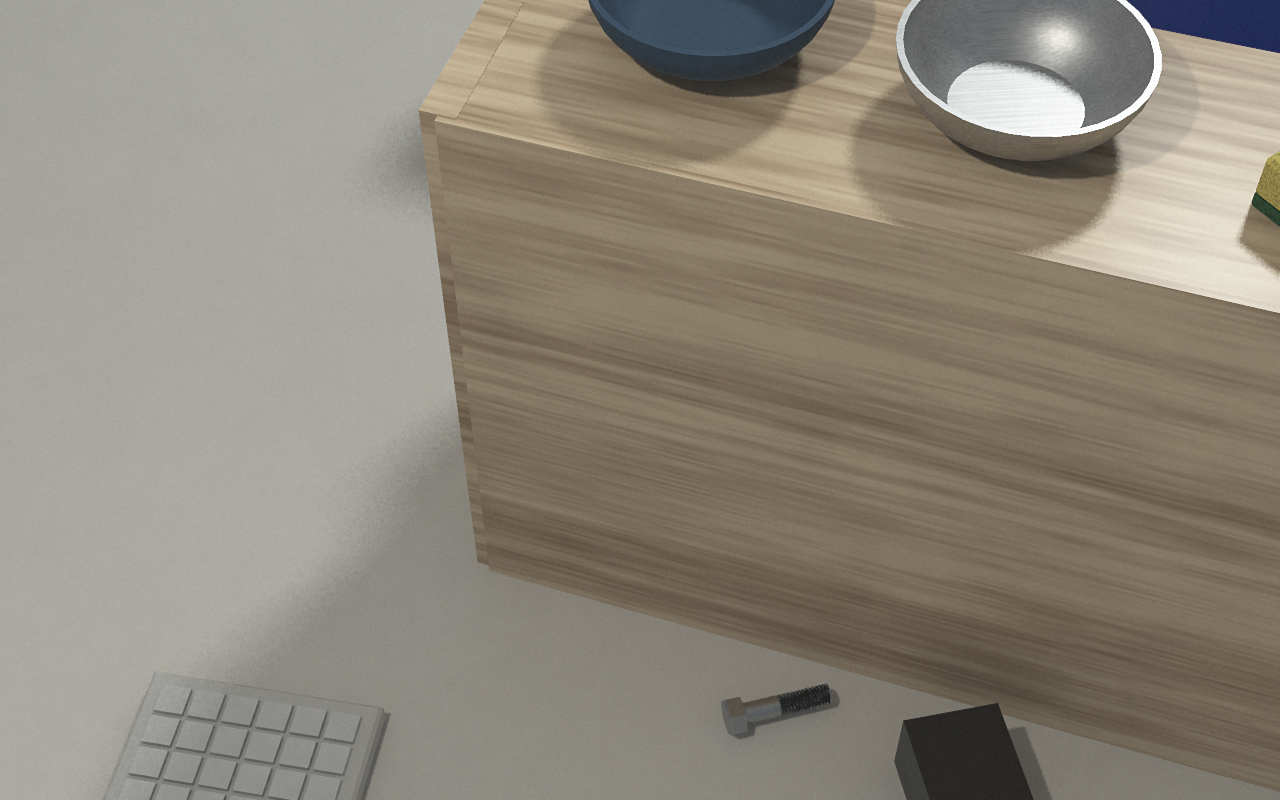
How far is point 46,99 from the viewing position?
4.281 feet

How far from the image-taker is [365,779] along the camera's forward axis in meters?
0.960

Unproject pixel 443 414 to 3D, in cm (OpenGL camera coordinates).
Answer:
(-12.2, -0.9, -112.1)

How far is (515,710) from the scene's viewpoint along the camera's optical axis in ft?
3.251

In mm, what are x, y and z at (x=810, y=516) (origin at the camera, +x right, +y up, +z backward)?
(86, -58, -907)

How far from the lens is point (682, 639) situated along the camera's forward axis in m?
1.019

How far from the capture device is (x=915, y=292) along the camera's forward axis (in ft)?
2.499

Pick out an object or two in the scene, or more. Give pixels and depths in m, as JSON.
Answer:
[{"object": "bolt", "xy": [771, 707], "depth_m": 0.975}]

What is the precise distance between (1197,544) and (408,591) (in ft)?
1.460

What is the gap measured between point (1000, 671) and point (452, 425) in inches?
14.51

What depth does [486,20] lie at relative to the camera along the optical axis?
2.682 ft

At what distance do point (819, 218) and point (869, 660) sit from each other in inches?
13.02

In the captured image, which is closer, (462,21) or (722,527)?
(722,527)

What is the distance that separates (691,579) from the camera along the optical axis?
0.986m

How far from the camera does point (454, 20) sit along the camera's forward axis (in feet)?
4.459

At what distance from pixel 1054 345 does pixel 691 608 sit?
321 millimetres

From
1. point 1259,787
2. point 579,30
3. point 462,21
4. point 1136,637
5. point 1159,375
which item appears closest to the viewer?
point 1159,375

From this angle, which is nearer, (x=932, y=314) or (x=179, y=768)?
(x=932, y=314)
